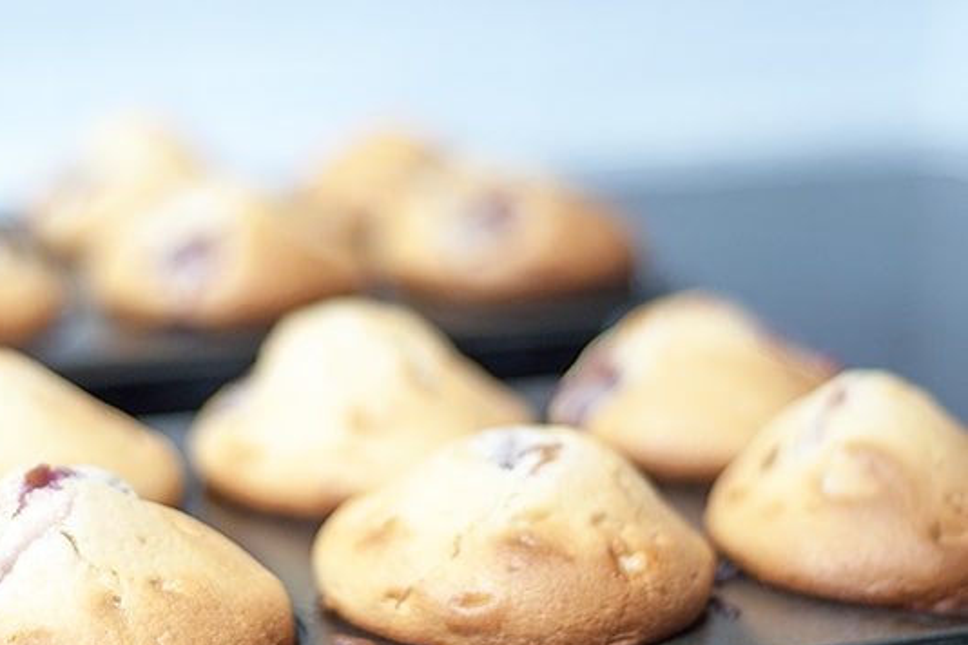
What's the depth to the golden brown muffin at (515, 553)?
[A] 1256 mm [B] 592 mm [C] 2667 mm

B

